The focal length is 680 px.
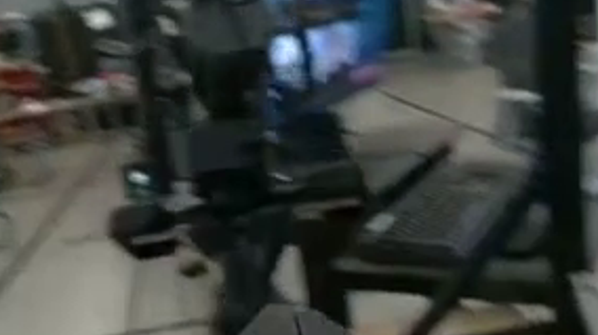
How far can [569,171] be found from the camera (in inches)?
28.79

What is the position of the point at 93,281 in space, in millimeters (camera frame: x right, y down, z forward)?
(-916, 506, 2939)

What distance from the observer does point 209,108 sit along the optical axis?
0.434 metres

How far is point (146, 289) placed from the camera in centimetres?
279.0

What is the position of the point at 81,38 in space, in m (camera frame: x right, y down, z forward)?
(-1.335, -0.782, 4.114)

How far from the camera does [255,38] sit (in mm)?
430

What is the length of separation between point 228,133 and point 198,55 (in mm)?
53

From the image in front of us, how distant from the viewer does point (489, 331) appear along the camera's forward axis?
2.463 feet

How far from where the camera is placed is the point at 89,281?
294.2 centimetres

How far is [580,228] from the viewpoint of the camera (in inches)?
29.39

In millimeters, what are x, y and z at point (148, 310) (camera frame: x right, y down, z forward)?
(-599, 569, 2633)

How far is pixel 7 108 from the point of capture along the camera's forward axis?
4043mm

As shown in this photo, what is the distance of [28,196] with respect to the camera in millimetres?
4127
